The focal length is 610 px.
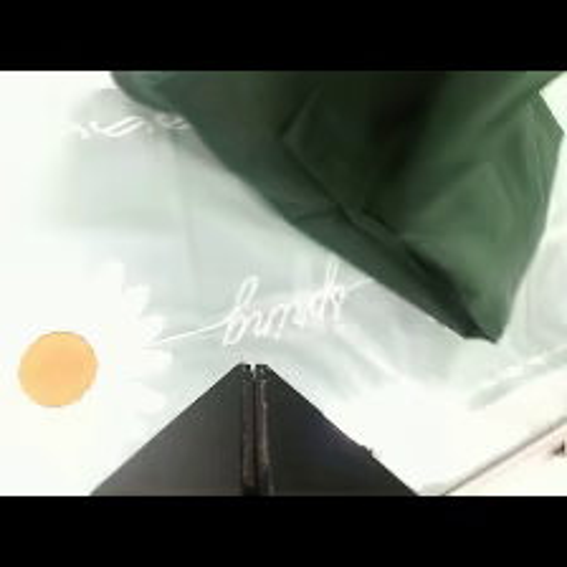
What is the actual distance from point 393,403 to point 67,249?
10.01 inches

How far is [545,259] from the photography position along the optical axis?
20.62 inches

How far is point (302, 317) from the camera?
38.0 centimetres

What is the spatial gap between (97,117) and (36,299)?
9.4 centimetres

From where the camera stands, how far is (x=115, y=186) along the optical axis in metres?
0.31

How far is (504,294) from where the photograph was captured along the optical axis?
1.592ft

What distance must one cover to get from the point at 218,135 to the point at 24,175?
4.22 inches

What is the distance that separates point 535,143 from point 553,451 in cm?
28.2

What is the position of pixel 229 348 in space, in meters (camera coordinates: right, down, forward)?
(-0.020, 0.032, 0.352)

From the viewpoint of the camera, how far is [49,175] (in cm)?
28.8

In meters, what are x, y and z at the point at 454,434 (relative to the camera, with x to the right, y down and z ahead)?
(0.149, 0.110, 0.475)

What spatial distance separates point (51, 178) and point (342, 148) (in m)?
0.18

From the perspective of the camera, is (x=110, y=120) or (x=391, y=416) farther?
(x=391, y=416)

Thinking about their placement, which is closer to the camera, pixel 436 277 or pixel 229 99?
pixel 229 99

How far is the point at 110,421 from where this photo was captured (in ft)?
1.03

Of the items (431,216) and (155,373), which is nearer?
(155,373)

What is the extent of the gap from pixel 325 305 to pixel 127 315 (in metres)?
0.13

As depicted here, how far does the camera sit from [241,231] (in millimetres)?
350

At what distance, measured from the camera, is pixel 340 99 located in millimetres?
380

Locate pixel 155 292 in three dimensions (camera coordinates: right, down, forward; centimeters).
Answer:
(-5.8, -0.1, 32.3)

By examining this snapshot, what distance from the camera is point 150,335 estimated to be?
32.3cm
